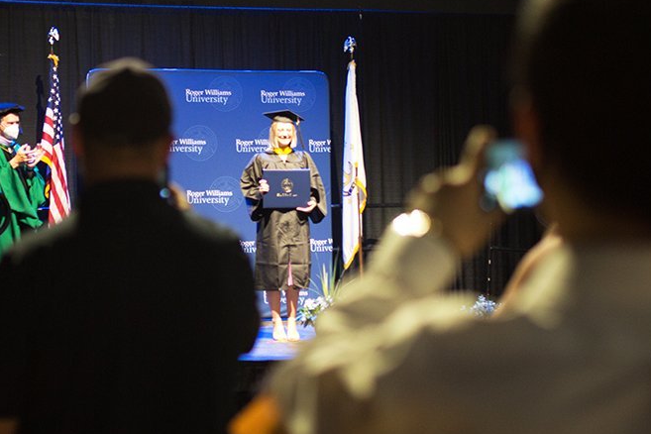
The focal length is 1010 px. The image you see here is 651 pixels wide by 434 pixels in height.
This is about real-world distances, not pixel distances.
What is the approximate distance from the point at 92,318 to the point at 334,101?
9115 millimetres

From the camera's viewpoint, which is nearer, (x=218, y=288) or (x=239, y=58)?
(x=218, y=288)

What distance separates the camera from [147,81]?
139 centimetres

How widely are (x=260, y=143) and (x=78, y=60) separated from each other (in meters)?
1.90

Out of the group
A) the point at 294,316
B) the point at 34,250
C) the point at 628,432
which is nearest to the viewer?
the point at 628,432

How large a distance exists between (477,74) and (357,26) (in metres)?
1.40

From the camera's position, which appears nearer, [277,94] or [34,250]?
[34,250]

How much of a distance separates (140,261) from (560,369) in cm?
89

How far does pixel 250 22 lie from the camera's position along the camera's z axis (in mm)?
10146

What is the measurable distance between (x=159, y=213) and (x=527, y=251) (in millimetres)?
9354

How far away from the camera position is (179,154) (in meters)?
9.42

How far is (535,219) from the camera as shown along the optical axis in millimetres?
11031

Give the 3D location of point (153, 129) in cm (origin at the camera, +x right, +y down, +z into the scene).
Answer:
(-24, -12, 139)

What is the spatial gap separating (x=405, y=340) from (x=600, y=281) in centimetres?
11

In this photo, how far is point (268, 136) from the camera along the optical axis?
9.65 meters

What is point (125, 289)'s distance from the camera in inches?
52.0

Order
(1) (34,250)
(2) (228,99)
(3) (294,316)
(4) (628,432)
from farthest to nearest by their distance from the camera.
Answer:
(2) (228,99)
(3) (294,316)
(1) (34,250)
(4) (628,432)

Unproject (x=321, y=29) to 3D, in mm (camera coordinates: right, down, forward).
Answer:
(-40, -1905, 10275)

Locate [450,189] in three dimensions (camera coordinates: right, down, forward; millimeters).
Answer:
(84, -18, 678)

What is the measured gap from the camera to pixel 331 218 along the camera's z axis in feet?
32.8

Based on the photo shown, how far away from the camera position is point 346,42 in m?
9.80

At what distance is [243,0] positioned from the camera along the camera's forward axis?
10.1 metres

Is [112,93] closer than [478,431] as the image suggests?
No
